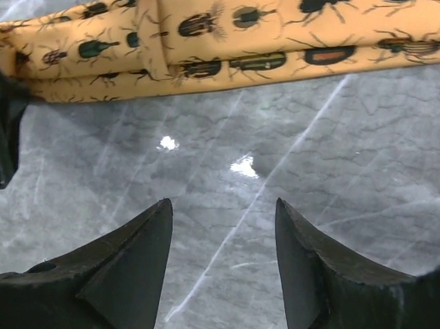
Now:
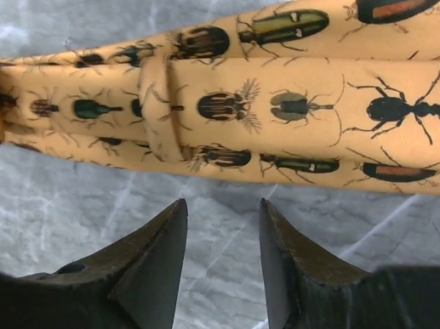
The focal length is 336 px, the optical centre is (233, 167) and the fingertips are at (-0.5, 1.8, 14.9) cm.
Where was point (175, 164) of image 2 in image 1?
[162, 82]
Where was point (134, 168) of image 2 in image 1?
[128, 96]
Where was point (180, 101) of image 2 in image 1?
[165, 28]
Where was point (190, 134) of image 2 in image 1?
[173, 52]
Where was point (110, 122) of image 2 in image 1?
[109, 57]
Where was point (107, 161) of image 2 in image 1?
[105, 93]
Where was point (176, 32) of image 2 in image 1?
out of view
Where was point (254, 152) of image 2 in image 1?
[223, 60]
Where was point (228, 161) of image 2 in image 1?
[204, 73]
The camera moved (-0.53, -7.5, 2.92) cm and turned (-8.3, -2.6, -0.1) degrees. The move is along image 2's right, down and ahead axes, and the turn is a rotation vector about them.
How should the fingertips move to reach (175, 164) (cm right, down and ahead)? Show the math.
In image 1: (162, 82)
Lens distortion: small
Corrected for the turn = (162, 82) rotated by (8.3, 2.6, 0.1) degrees = (175, 29)
Shift in y = 29 - 164 = -135 px
Pixels from centre = 29 - 167 = -138 px
Depth = (focal length * move down - pixels from centre * move ahead) / shift = (336 * (-7.5) - (-138) * 2.92) / (-135) = (-2520 - (-402.96)) / (-135) = -2117.04 / (-135) = 15.7 cm
Right of the camera = (x - centre x) * depth / focal length = (175 - 233) * 15.7 / 336 = -2.7 cm
Down from the camera = (y - centre y) * depth / focal length = (164 - 167) * 15.7 / 336 = -0.1 cm
Offset = (right, down, depth) - fingertips = (-2.7, -0.1, 15.7) - (-0.5, 1.8, 14.9) = (-2.2, -1.9, 0.8) cm
Would the fingertips close on that exact spot? no
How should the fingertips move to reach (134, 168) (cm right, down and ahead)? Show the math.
In image 1: (128, 96)
Lens distortion: small
Corrected for the turn = (128, 96) rotated by (8.3, 2.6, 0.1) degrees = (141, 44)
Shift in y = 44 - 168 = -124 px
Pixels from centre = 44 - 167 = -123 px
Depth = (focal length * move down - pixels from centre * move ahead) / shift = (336 * (-7.5) - (-123) * 2.92) / (-124) = (-2520 - (-359.16)) / (-124) = -2160.84 / (-124) = 17.4 cm
Right of the camera = (x - centre x) * depth / focal length = (134 - 233) * 17.4 / 336 = -5.1 cm
Down from the camera = (y - centre y) * depth / focal length = (168 - 167) * 17.4 / 336 = 0.1 cm
Offset = (right, down, depth) - fingertips = (-5.1, 0.1, 17.4) - (-0.5, 1.8, 14.9) = (-4.6, -1.7, 2.5) cm
Would the fingertips close on that exact spot? no
